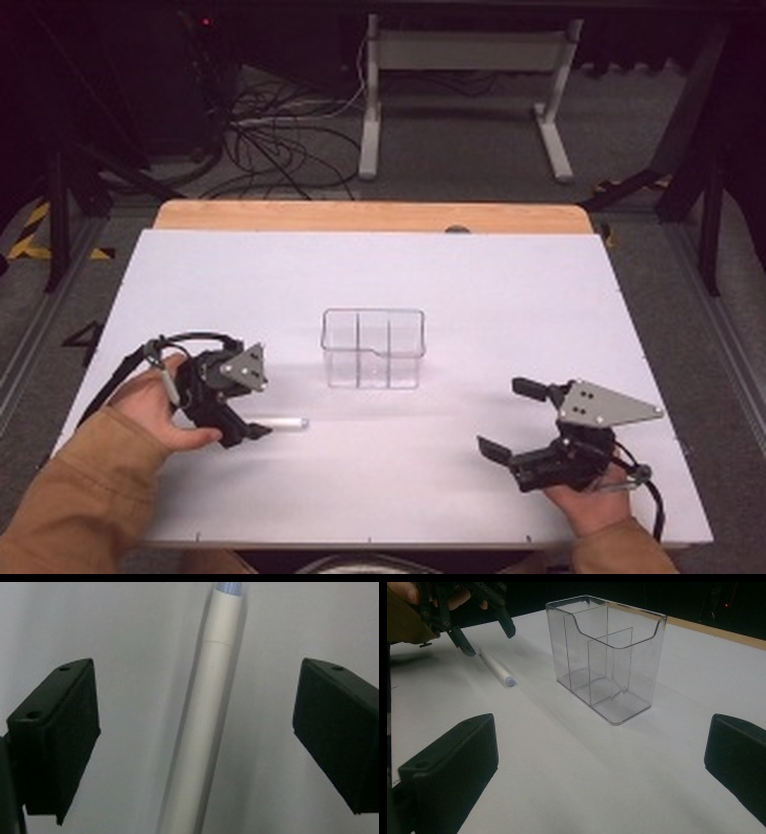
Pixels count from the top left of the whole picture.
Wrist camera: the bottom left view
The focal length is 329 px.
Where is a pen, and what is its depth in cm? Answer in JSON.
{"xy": [204, 718], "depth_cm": 13.6}
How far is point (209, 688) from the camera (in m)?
0.136
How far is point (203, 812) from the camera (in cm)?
14.4
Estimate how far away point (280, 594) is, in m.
0.146
